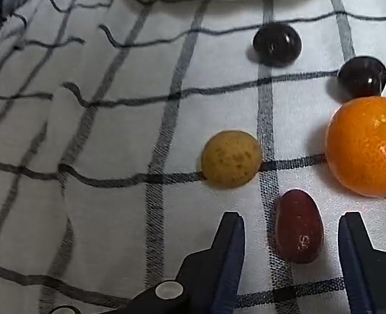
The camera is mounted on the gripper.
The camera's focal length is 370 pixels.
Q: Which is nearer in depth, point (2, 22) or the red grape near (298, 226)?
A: red grape near (298, 226)
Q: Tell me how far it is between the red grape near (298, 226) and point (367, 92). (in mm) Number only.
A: 82
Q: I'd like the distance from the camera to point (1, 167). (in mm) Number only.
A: 209
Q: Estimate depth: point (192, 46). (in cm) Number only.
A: 23.6
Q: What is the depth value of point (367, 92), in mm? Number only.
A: 165
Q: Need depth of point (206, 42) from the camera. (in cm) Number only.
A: 23.6
